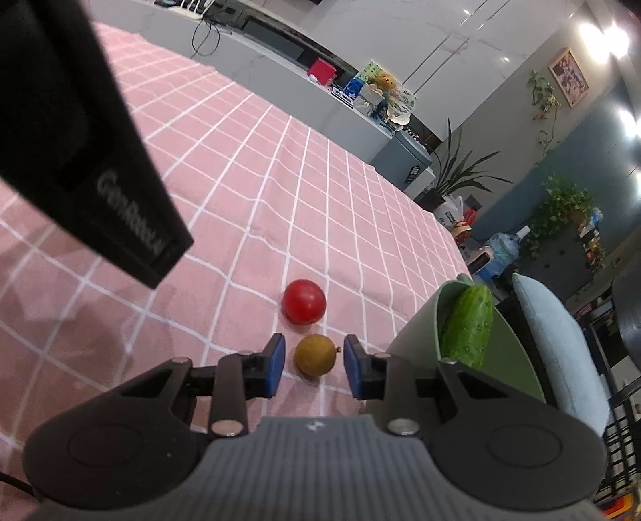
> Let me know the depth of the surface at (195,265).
171 millimeters
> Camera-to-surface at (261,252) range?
216 millimeters
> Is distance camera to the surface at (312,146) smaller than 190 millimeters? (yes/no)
no
